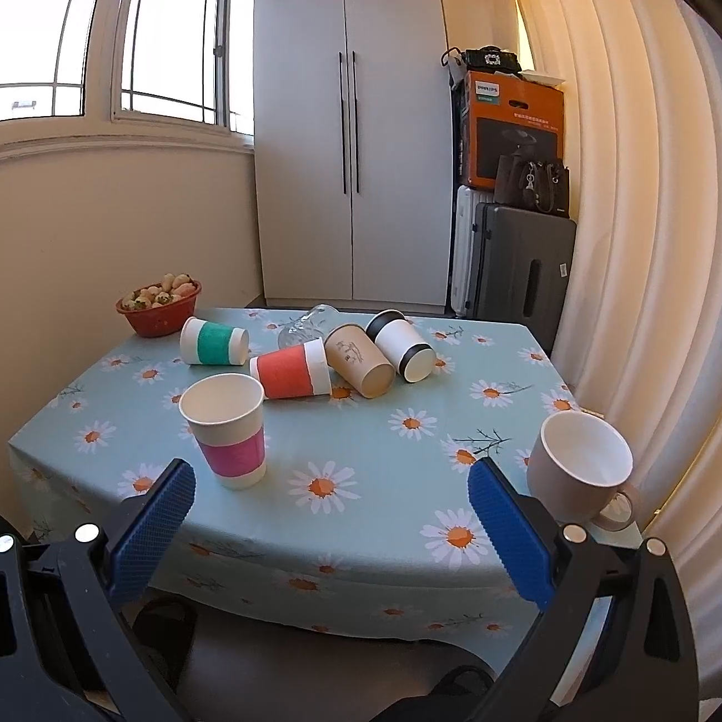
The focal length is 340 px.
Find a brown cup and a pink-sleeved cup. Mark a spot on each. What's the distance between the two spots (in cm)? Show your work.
Brown cup: pixel (353, 354), depth ≈ 41.6 cm
Pink-sleeved cup: pixel (220, 407), depth ≈ 29.1 cm
Difference in the image plane ≈ 13.6 cm
Depth difference = 41.6 − 29.1 = 12.5 cm
Total distance = √(difference in the image plane² + depth difference²) = √(13.6² + 12.5²) = 18.5 cm
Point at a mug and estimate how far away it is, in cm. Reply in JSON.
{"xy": [581, 460], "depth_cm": 26.0}
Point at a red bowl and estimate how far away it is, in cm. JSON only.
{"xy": [168, 319], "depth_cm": 58.5}
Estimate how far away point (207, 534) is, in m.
0.261
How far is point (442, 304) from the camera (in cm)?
173.4
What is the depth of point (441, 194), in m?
1.443
